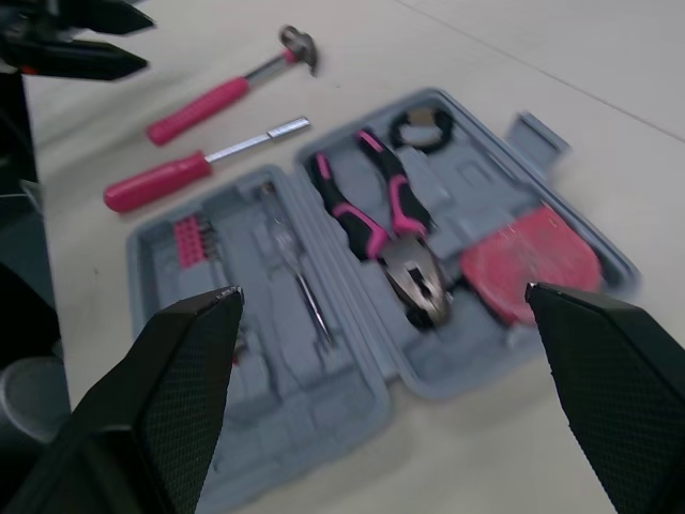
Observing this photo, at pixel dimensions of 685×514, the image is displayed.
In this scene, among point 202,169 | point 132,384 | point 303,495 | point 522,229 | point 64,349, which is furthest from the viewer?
point 202,169

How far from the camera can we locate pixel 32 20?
307mm

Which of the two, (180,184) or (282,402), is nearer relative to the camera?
(282,402)

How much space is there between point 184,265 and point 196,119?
0.184m

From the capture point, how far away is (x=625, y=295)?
0.203 meters

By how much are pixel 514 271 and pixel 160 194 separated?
10.88 inches

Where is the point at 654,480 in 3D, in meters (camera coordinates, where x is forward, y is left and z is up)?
(0.061, -0.046, -0.033)

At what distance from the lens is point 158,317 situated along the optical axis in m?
0.076

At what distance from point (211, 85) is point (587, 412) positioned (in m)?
0.463

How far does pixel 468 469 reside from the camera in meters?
0.185

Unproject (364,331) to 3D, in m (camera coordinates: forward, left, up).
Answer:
(0.222, -0.010, -0.038)

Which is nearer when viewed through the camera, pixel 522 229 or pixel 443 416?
pixel 443 416

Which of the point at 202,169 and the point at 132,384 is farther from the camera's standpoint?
the point at 202,169

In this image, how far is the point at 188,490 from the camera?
68 millimetres

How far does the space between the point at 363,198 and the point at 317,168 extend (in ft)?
0.123

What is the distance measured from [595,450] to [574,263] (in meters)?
0.156

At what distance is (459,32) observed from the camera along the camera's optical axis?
397mm

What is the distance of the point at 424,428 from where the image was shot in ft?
0.648

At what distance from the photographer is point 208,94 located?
1.298 feet

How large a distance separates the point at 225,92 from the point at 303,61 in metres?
0.087

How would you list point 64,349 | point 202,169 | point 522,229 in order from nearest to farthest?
point 522,229
point 64,349
point 202,169

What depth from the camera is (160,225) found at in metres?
0.300

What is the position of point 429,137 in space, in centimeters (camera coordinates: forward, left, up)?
(28.4, -5.8, 8.2)
